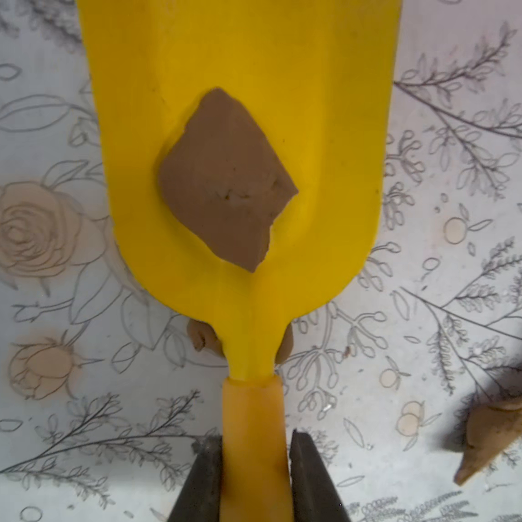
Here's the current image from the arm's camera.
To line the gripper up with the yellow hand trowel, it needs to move 0.013 metres right.
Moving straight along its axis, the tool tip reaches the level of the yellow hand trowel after 0.035 metres.
